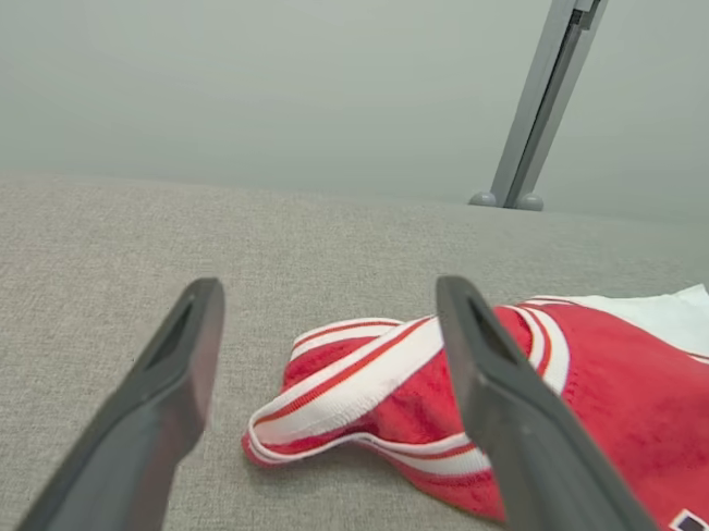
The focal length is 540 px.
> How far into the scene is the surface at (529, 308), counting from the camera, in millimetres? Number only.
258
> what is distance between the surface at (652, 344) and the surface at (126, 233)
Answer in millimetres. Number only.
299
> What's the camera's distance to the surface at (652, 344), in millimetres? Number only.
250
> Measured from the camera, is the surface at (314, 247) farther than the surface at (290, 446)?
Yes.
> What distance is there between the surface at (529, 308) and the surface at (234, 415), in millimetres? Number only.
141
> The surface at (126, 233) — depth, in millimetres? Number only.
342
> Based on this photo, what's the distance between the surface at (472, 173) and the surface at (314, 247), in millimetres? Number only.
440
